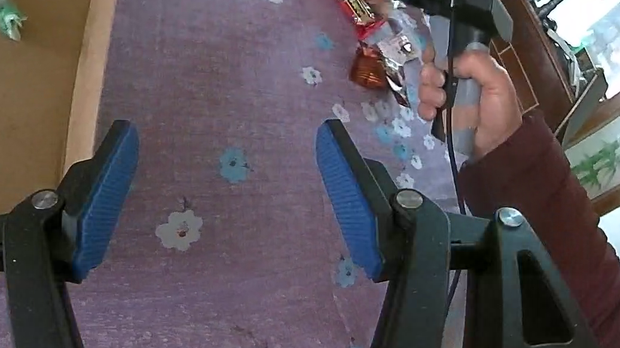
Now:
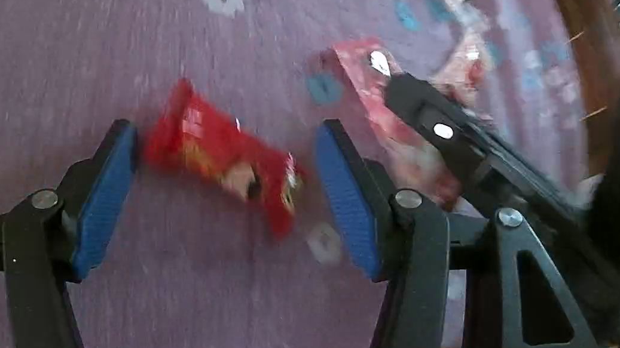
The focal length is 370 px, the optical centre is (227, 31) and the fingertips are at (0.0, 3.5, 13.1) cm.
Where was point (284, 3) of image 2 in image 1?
[299, 1]
